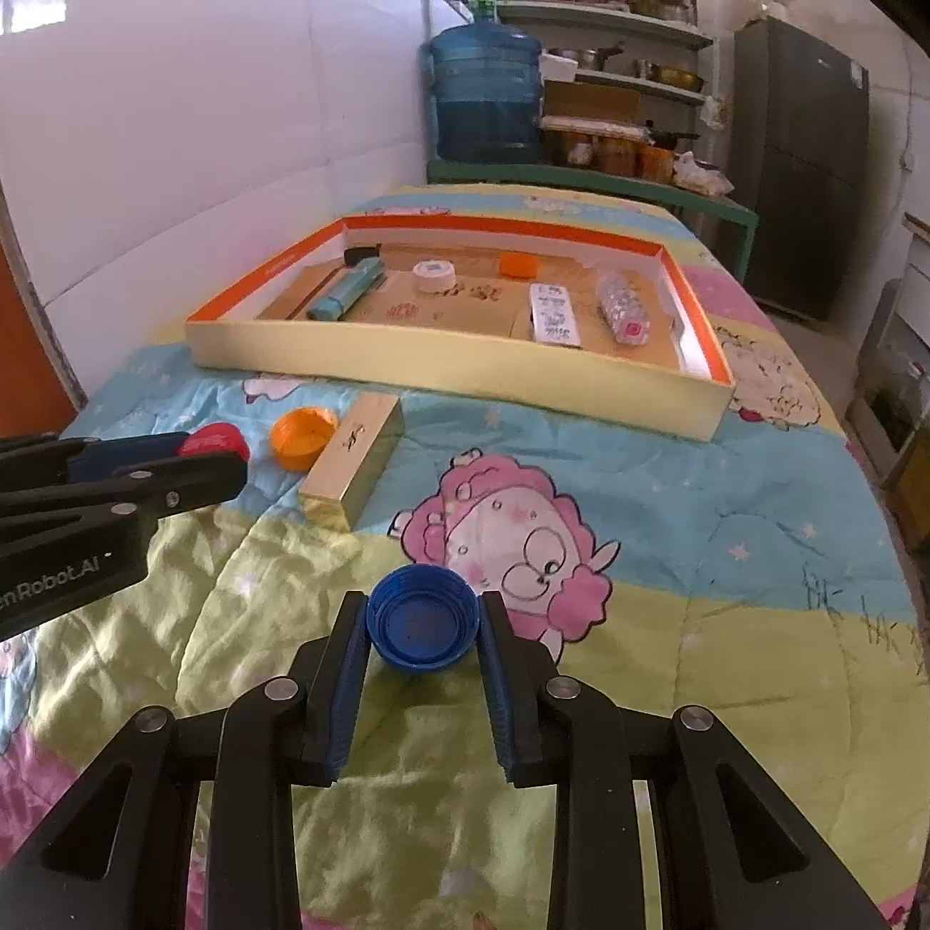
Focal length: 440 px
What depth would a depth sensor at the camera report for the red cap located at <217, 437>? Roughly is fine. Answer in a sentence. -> The scene depth at the red cap located at <217, 437> is 16 centimeters.
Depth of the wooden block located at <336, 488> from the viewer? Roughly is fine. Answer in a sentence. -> Judging by eye, the wooden block located at <336, 488> is 15 centimeters from the camera.
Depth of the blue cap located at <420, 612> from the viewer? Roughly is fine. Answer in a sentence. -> The scene depth at the blue cap located at <420, 612> is 12 centimeters.
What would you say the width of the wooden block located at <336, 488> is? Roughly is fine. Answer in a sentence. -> Side to side, the width of the wooden block located at <336, 488> is about 2 centimeters.
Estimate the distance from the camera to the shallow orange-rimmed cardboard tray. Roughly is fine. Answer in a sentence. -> In this image, the depth of the shallow orange-rimmed cardboard tray is roughly 17 centimeters.
